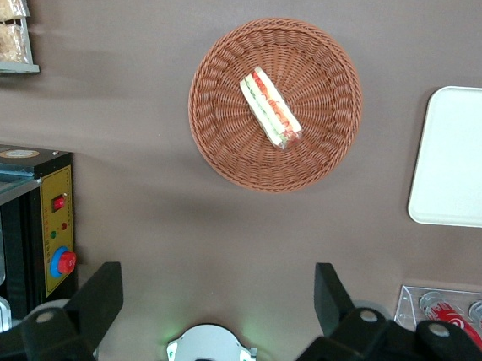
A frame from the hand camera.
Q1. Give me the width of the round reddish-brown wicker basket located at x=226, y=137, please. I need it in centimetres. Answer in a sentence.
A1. From the image, the width of the round reddish-brown wicker basket located at x=226, y=137 is estimated at 28.9 centimetres.

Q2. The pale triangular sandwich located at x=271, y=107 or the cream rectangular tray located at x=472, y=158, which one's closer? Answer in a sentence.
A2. Of the cream rectangular tray located at x=472, y=158 and the pale triangular sandwich located at x=271, y=107, nearest the camera position is the pale triangular sandwich.

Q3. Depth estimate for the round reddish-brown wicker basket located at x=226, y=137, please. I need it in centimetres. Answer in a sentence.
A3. From the viewpoint of this photo, the round reddish-brown wicker basket located at x=226, y=137 is 60.8 centimetres away.

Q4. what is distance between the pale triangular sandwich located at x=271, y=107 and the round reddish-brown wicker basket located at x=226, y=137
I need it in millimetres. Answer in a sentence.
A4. The 3D distance between the pale triangular sandwich located at x=271, y=107 and the round reddish-brown wicker basket located at x=226, y=137 comes to 127 millimetres.

